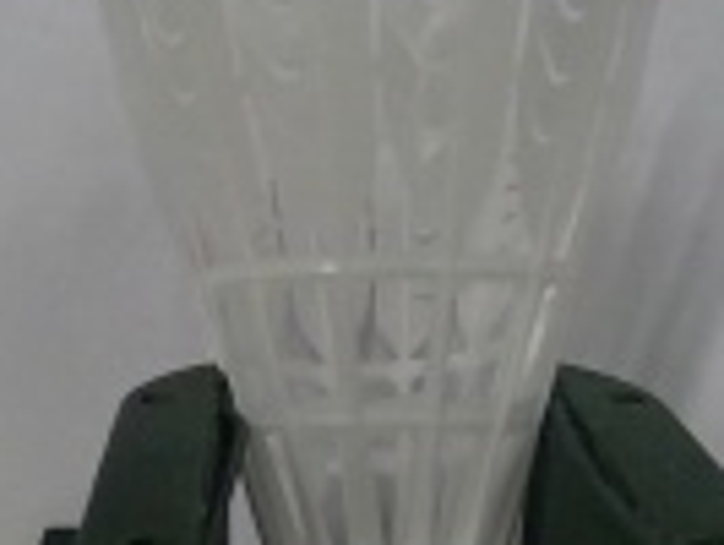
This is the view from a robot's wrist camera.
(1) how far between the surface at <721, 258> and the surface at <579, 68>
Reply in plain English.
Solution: I'd say 5.0 centimeters.
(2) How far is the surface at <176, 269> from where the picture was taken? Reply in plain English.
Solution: It's roughly 14.5 centimeters from the lens.
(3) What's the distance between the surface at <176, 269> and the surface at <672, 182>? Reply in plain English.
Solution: ~5.9 centimeters
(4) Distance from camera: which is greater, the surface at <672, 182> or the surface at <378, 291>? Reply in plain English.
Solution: The surface at <672, 182> is more distant.
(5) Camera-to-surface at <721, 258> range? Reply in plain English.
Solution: I'd estimate 13.3 centimeters.
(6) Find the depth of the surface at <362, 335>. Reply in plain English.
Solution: 8.7 centimeters or so.
